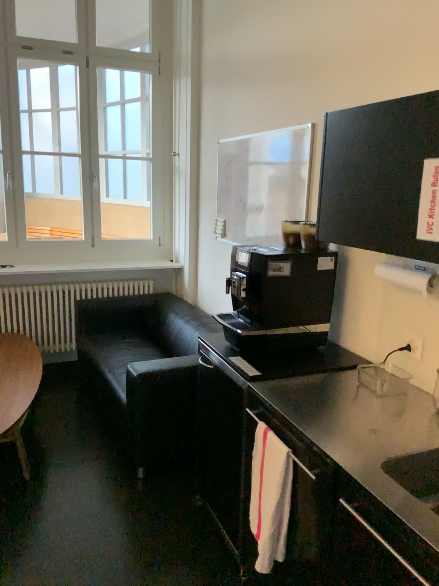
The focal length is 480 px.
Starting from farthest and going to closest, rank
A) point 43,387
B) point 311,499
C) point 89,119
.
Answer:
1. point 89,119
2. point 43,387
3. point 311,499

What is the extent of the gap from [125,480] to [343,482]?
171cm

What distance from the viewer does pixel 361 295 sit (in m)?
2.09

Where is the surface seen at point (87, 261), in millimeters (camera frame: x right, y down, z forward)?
(-1175, -228, 4297)

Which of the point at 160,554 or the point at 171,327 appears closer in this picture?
the point at 160,554

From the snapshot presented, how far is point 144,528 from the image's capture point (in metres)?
2.30

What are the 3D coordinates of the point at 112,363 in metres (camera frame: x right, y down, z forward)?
(-0.72, 0.52, 3.26)

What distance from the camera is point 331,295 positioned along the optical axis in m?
2.20

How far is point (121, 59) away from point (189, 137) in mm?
1001

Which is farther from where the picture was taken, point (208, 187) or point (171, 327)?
point (208, 187)

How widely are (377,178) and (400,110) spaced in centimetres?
20

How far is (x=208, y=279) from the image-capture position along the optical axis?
153 inches

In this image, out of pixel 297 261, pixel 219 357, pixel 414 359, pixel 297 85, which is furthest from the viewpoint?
pixel 297 85

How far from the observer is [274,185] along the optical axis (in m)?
2.70

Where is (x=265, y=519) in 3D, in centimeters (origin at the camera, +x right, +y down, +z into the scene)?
(16, 80, 165)

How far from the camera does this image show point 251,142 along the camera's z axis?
2982 millimetres

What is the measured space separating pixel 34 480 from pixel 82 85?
3.11 meters

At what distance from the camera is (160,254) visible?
452 cm

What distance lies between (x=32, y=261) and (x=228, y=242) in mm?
1849

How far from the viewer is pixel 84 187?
165 inches

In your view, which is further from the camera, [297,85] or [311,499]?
[297,85]

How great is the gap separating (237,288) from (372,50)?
1116 mm

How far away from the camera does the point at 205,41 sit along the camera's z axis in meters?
3.61
